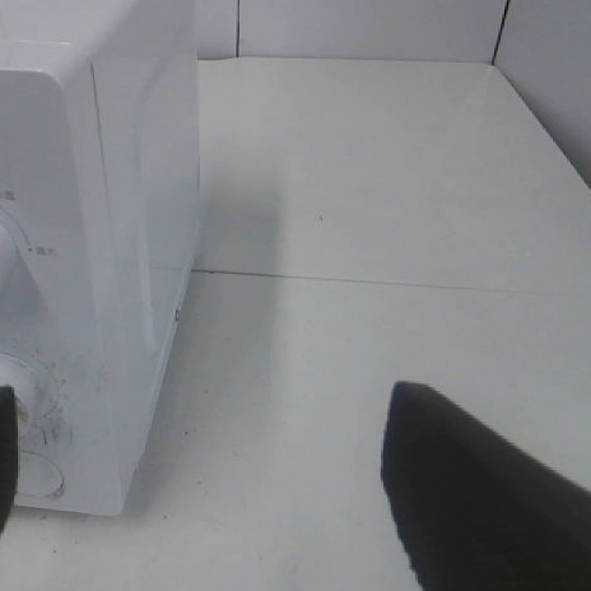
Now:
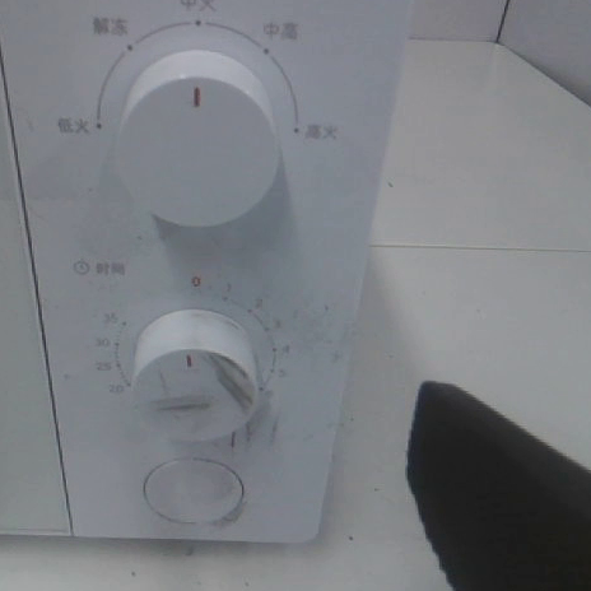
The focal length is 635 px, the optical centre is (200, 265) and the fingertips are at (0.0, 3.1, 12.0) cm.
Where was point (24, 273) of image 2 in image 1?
out of view
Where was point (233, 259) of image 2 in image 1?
[13, 323]
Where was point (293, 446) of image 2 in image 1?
[87, 446]
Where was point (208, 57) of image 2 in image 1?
out of view
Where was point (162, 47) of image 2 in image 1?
out of view
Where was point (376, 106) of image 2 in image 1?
[75, 234]
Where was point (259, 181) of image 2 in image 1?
out of view
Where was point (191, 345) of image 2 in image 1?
out of view
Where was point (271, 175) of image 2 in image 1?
out of view
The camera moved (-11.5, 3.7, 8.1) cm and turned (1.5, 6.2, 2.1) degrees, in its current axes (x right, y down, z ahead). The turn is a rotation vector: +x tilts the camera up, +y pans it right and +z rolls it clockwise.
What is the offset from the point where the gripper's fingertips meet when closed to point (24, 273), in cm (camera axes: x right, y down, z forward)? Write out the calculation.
In image 1: out of view, so can't triangulate
Depth by eye ≈ 18.2 cm
Right of the camera = (x - centre x) * depth / focal length = (24 - 200) * 18.2 / 635 = -5.0 cm
Down from the camera = (y - centre y) * depth / focal length = (273 - 265) * 18.2 / 635 = 0.2 cm
From the fingertips = (right, down, depth) - fingertips = (-5.0, 0.2, 18.2) - (0.0, 3.1, 12.0) = (-5.0, -2.9, 6.2) cm
Between the fingers? no
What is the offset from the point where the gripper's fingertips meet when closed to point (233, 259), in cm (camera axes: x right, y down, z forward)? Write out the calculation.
In image 1: (13, 323)
Lens distortion: small
Corrected for the turn = (13, 323) rotated by (-1.5, -6.2, -2.1) degrees = (-62, 351)
Shift in x = -62 - 233 = -295 px
Pixels from centre = -62 - 200 = -262 px
Depth = (focal length * move right - pixels from centre * move ahead) / shift = (635 * (-11.5) - (-262) * 8.1) / (-295) = (-7302.5 - (-2122.2)) / (-295) = -5180.3 / (-295) = 17.6 cm
Right of the camera = (x - centre x) * depth / focal length = (233 - 200) * 17.6 / 635 = 0.9 cm
Down from the camera = (y - centre y) * depth / focal length = (259 - 265) * 17.6 / 635 = -0.2 cm
From the fingertips = (right, down, depth) - fingertips = (0.9, -0.2, 17.6) - (0.0, 3.1, 12.0) = (0.9, -3.3, 5.6) cm
Between the fingers? no
